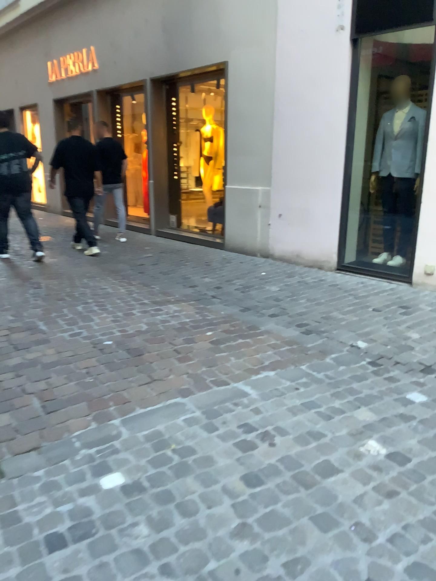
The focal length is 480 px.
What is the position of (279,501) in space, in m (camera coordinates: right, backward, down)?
(0.22, -1.73, 0.78)

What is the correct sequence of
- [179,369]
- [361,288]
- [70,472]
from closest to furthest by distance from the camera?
[70,472] < [179,369] < [361,288]

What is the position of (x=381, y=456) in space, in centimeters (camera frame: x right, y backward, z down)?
(69, -201, 72)

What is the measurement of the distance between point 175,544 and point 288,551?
1.18ft

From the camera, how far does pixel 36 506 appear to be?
172cm

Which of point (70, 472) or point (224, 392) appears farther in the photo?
point (224, 392)

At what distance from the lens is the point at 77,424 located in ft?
7.34

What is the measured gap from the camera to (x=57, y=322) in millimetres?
3598

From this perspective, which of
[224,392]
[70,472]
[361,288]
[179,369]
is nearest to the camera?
[70,472]

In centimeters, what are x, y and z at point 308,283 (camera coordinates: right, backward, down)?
(92, -479, 0)

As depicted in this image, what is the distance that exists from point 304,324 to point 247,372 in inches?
38.9

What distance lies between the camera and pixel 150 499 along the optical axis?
1746 mm

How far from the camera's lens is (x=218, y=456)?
199 cm

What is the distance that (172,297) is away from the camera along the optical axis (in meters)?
4.29

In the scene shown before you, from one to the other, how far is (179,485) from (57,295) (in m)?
2.92

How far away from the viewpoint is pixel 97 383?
2.62m

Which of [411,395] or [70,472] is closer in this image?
[70,472]

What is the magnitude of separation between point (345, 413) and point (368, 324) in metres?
1.43

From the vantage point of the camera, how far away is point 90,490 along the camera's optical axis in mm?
1795

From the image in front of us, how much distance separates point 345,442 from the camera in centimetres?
210

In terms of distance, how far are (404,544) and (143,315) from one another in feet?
8.48

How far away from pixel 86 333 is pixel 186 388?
43.3 inches
